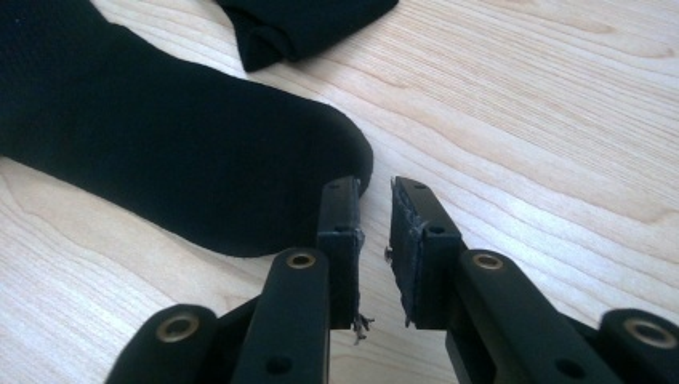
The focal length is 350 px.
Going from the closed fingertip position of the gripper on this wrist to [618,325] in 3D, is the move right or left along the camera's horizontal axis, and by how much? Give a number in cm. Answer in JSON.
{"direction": "right", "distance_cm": 3.6}

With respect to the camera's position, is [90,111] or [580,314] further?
[90,111]

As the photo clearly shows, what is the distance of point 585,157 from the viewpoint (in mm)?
165

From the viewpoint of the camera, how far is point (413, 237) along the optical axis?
0.080 m

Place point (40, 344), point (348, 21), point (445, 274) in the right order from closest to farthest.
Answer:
point (445, 274), point (40, 344), point (348, 21)

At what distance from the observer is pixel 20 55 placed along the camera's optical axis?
0.177 metres

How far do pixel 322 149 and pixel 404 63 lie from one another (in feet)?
0.231

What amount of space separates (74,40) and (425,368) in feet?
0.759

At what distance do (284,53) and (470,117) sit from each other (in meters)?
0.098

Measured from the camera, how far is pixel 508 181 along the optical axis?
0.524 ft

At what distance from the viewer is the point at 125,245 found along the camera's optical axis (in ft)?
0.480

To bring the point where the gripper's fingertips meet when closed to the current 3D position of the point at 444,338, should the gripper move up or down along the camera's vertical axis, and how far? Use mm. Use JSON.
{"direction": "down", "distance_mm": 50}

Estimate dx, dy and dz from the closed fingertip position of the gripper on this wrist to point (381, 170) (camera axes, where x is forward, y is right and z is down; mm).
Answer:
(48, 11, -16)

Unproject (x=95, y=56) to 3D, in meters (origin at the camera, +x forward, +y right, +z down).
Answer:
(0.179, -0.126, -0.070)

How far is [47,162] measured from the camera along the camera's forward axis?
0.515 feet

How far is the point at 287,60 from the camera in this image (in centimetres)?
18.1

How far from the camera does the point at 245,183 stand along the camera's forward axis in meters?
0.154

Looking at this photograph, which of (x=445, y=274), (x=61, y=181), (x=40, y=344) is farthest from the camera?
(x=61, y=181)

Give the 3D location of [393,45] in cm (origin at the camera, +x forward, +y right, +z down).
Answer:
(18.8, 2.9, -7.9)

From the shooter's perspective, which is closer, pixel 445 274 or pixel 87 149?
pixel 445 274

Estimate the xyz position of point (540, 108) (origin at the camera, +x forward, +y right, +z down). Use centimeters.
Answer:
(17.5, 10.2, -4.2)

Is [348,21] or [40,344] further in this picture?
[348,21]

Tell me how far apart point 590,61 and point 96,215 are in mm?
257

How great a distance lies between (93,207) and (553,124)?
21.9 cm

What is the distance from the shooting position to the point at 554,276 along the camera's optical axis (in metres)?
0.144

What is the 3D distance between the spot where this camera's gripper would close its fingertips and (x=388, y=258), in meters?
0.039

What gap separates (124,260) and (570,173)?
0.663ft
